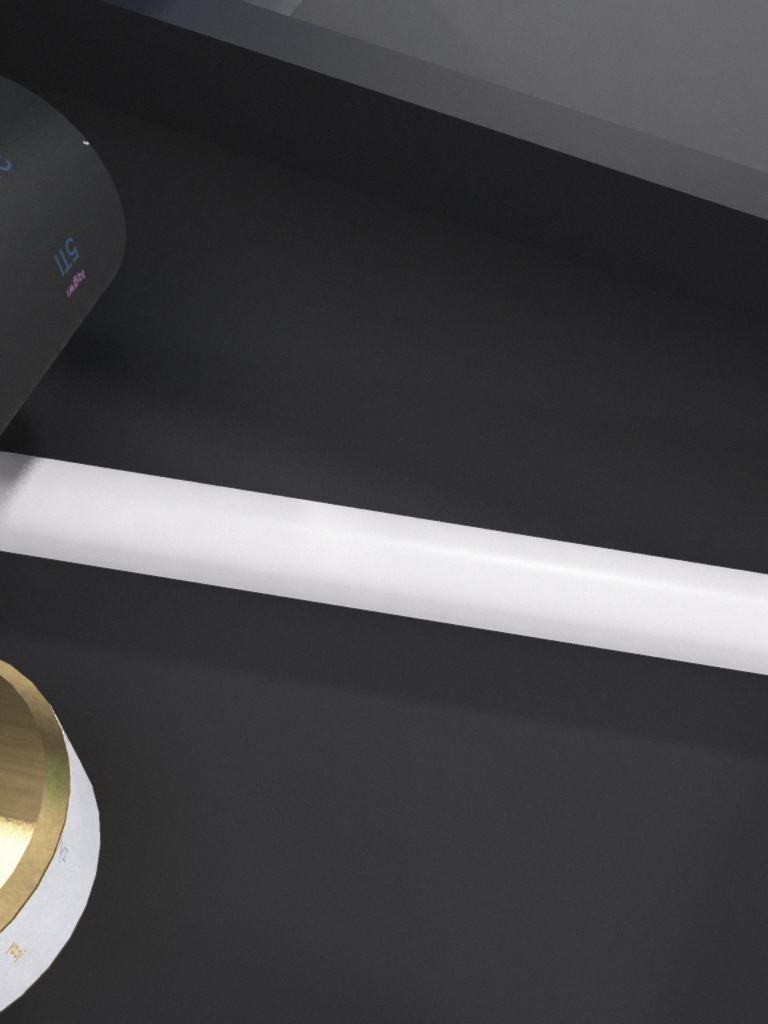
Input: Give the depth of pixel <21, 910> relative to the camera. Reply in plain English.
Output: Along the camera's viewing axis, pixel <21, 910> is 28 centimeters out.
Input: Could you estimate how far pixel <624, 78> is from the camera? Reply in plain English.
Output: In this image, the depth of pixel <624, 78> is roughly 39 centimeters.
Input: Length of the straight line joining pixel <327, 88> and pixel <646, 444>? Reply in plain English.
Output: Pixel <327, 88> and pixel <646, 444> are 13 centimeters apart.
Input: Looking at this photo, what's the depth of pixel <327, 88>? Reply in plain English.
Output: As far as I can tell, pixel <327, 88> is 32 centimeters from the camera.
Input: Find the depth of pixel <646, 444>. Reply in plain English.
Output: In camera coordinates, pixel <646, 444> has a depth of 38 centimeters.
